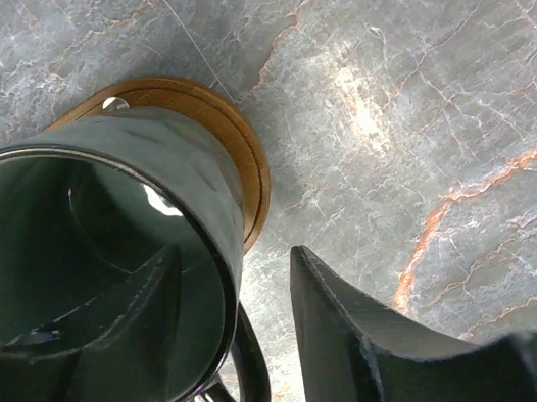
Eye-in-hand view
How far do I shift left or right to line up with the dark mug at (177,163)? left: 1.6 cm
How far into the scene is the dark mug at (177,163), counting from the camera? 12.4 cm
